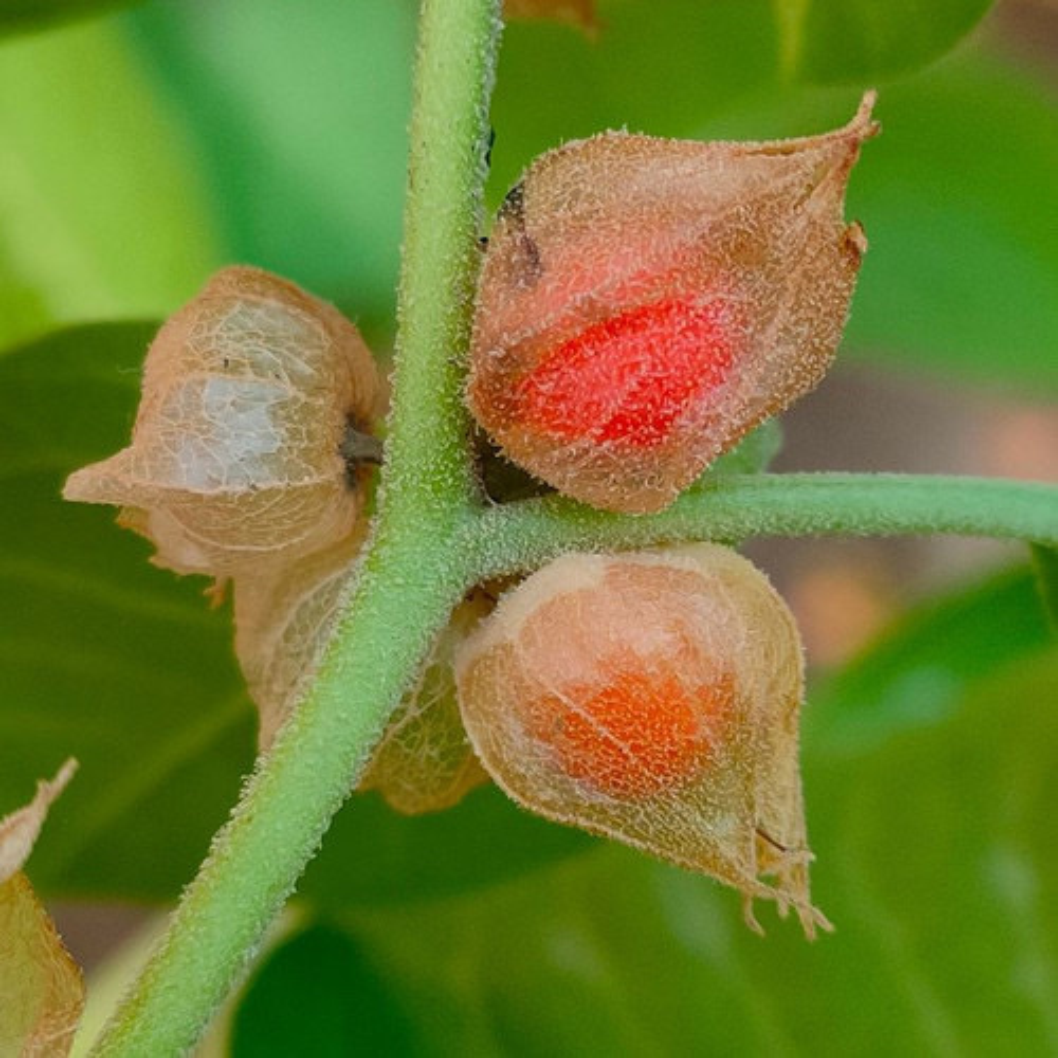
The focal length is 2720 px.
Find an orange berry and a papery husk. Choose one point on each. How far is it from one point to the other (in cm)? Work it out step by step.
Orange berry: pixel (633, 731), depth: about 8.9 cm
Papery husk: pixel (650, 259), depth: about 8.8 cm
Gap in the image plane: about 1.5 cm
Depth gap = 8.9 - 8.8 = 0.1 cm
Total distance = sqrt(gap in the image plane^2 + depth gap^2) = sqrt(1.5^2 + 0.1^2) = 1.5 cm
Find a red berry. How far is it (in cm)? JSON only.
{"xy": [631, 373], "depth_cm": 8.9}
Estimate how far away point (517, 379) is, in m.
0.088
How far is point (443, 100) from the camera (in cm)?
8.9
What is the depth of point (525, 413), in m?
0.089
